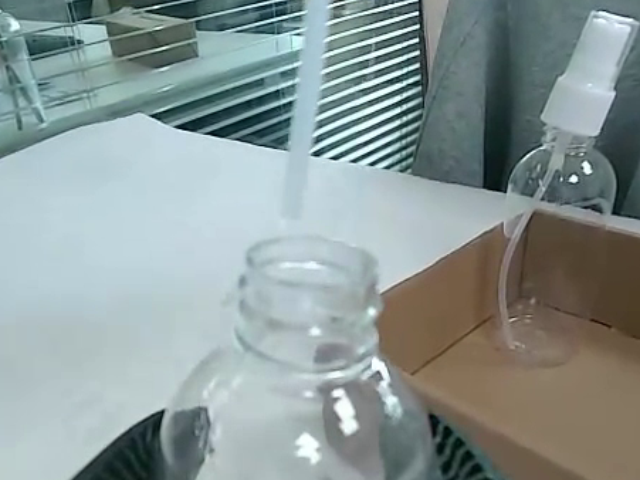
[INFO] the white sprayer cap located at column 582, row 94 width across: 19 mm
